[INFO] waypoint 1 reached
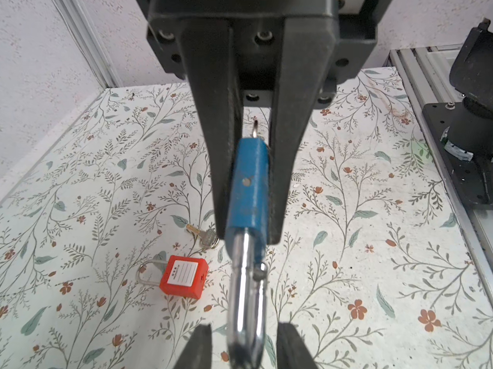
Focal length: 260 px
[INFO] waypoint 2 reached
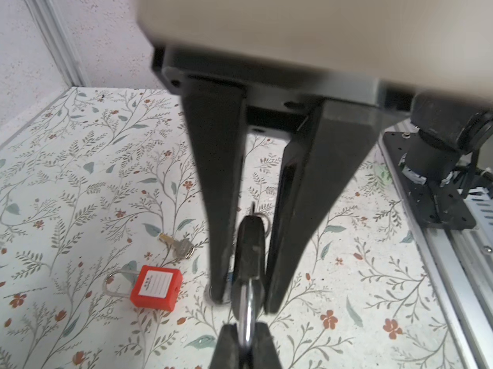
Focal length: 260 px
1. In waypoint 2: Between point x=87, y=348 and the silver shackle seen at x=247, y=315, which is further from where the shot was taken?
point x=87, y=348
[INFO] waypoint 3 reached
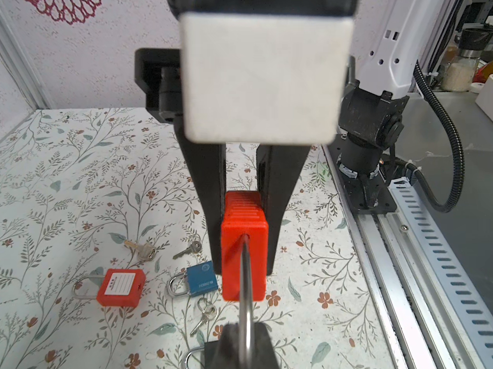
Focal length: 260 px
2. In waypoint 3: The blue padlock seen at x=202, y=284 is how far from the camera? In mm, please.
325 mm
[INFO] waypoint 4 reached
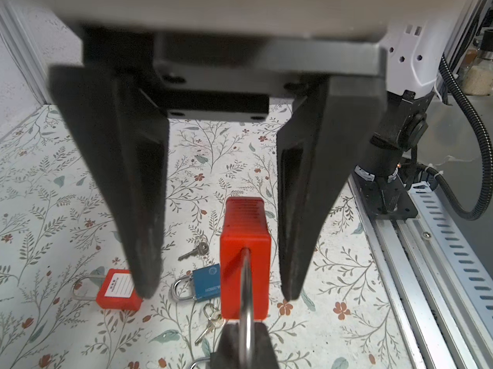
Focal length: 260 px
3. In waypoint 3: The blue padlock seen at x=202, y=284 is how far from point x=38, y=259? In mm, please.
246 mm
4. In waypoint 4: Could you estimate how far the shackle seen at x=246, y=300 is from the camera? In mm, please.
88 mm
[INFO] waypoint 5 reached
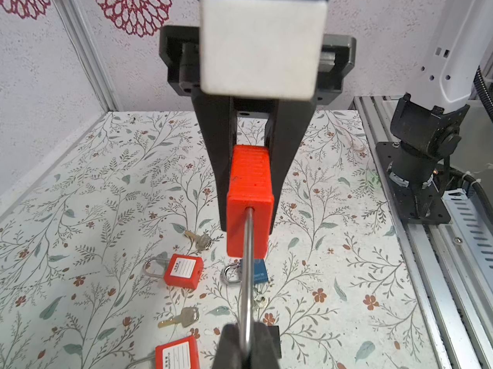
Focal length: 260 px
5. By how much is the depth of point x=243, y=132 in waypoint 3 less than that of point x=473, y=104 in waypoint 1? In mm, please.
261 mm
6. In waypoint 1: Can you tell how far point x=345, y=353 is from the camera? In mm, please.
241 mm
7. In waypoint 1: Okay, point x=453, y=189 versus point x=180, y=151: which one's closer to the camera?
point x=453, y=189
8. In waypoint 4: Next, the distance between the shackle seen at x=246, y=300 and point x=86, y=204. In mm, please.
422 mm
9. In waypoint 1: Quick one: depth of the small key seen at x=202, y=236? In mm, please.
349 mm
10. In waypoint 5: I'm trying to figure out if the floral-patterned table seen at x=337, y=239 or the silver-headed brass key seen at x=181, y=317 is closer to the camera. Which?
the silver-headed brass key
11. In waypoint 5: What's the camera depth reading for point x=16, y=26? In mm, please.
560 mm
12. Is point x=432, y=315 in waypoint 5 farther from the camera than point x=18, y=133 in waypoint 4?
no
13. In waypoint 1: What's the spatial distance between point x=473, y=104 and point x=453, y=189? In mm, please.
99 mm
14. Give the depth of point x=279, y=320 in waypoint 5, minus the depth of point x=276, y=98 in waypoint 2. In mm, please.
243 mm
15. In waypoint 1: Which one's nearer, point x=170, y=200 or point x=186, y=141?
point x=170, y=200
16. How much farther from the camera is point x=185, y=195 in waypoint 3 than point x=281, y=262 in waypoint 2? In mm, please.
354 mm
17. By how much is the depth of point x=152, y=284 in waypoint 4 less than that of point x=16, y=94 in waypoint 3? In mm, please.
567 mm
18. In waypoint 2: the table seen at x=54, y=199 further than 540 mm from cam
no
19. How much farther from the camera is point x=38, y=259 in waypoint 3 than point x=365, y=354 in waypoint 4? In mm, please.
105 mm
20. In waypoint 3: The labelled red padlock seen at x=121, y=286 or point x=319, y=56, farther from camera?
the labelled red padlock seen at x=121, y=286
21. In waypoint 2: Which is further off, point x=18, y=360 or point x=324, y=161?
point x=18, y=360
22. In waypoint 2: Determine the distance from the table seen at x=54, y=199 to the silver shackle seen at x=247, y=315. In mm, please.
435 mm
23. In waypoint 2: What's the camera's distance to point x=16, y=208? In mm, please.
391 mm
